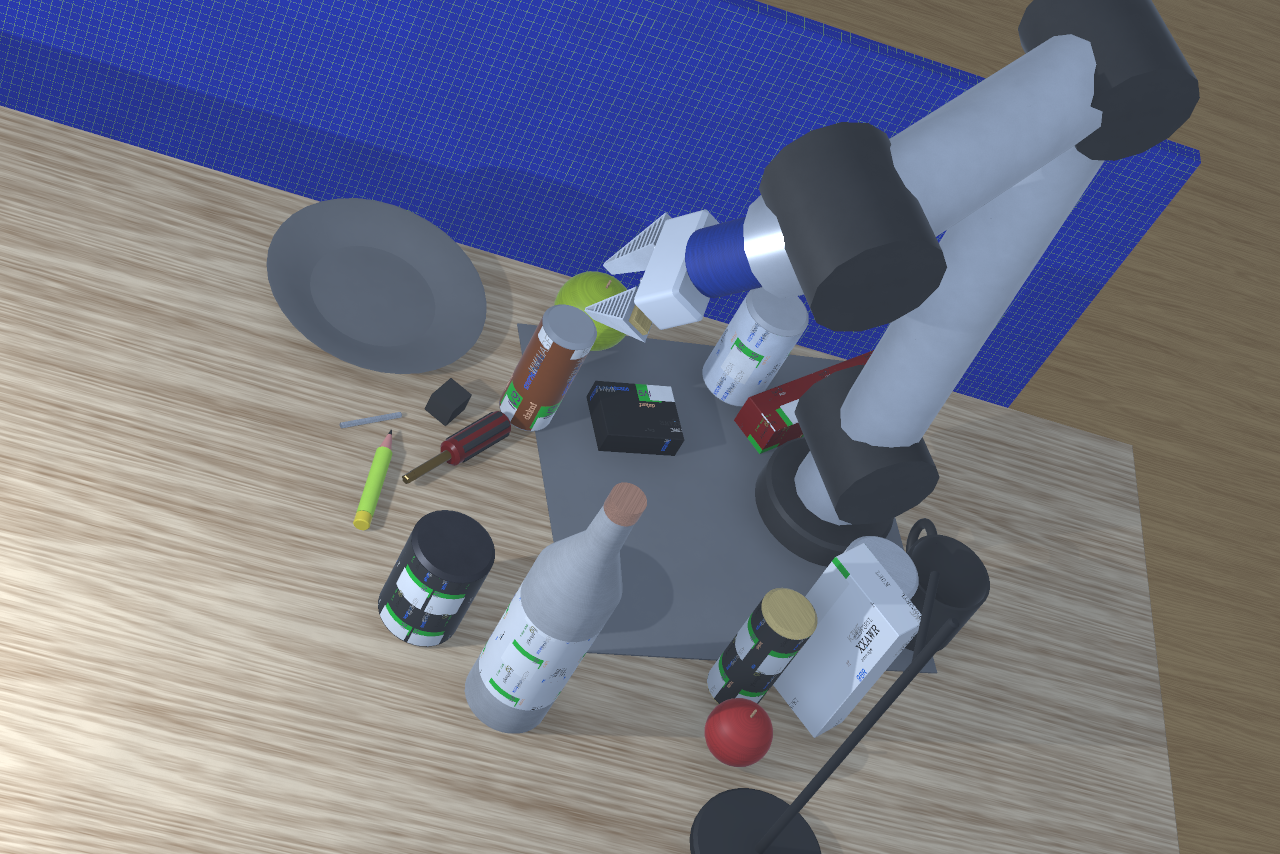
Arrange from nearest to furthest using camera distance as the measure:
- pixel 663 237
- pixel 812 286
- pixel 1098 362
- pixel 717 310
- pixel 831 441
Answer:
pixel 812 286 → pixel 663 237 → pixel 831 441 → pixel 717 310 → pixel 1098 362

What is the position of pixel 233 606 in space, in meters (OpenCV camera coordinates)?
(-0.346, 0.153, 1.996)

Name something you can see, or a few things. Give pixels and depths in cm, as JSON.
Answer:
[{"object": "plate", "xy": [376, 286], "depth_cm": 227.3}, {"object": "marker", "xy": [374, 484], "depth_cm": 211.1}]

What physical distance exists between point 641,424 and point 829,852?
45.2 cm

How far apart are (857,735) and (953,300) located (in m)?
0.39

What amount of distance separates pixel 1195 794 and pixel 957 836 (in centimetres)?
118.9

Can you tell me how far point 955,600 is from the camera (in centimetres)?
227.9

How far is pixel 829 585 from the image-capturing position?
2055 millimetres

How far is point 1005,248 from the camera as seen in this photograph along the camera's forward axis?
1.95 meters

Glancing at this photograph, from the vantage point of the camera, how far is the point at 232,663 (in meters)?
1.96

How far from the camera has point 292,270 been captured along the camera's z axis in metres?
2.23

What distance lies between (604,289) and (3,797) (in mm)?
778

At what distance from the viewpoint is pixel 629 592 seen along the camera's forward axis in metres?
2.16

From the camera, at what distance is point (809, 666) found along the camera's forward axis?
6.920ft

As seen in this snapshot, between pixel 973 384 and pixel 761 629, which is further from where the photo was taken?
pixel 973 384

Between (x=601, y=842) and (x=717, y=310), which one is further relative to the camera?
(x=717, y=310)

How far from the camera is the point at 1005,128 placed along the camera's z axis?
1740 millimetres

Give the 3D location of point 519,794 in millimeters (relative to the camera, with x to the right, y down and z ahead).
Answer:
(-102, 311, 1987)
